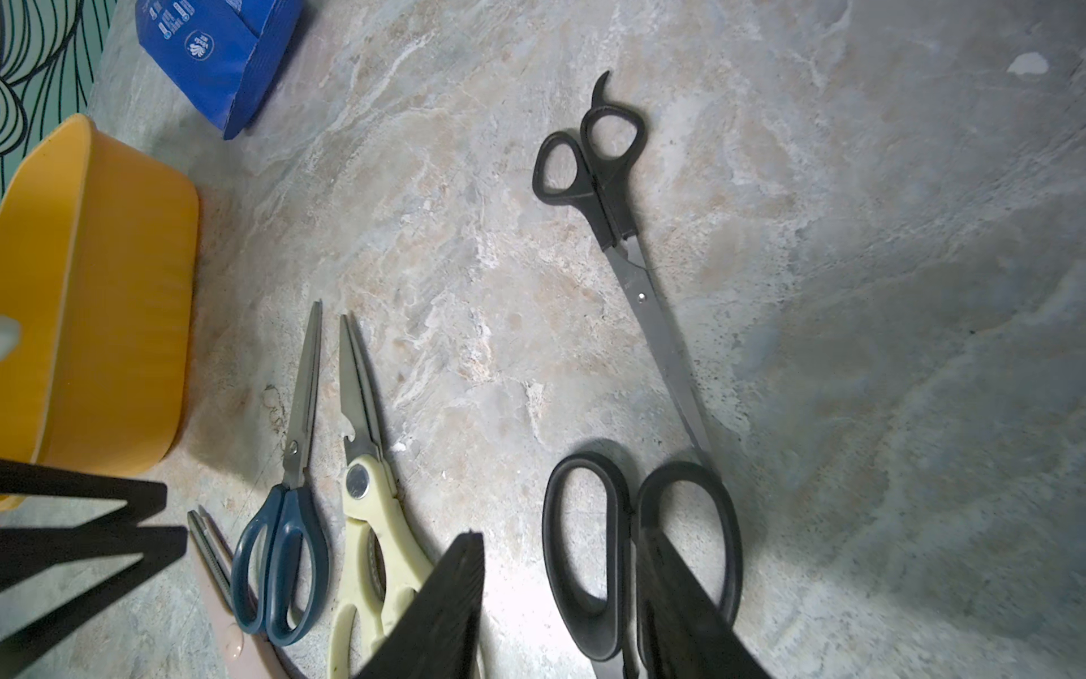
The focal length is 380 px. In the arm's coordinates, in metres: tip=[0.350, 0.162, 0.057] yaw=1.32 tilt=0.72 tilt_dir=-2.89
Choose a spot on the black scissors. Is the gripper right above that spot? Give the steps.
Black scissors: pixel (594, 618)
Going straight down, the gripper lands at: (606, 503)
Error right in the picture ≈ -0.007 m
Error up in the picture ≈ -0.039 m
Picture right, in the arm's axes = (cos(yaw), sin(yaw)) = (cos(1.32), sin(1.32)) = (0.248, 0.969)
Picture up, in the arm's axes = (-sin(yaw), cos(yaw)) = (-0.969, 0.248)
Move = error right × picture right + error up × picture up = -0.007 × (0.248, 0.969) + (-0.039) × (-0.969, 0.248) = (0.036, -0.016) m
Target = tip + move = (0.350, 0.162) + (0.036, -0.016) = (0.386, 0.146) m
Distance to move = √(0.036² + (-0.016)²) = 0.039 m
Lined up (within 0.02 m)? 0.039 ≥ 0.02, so no
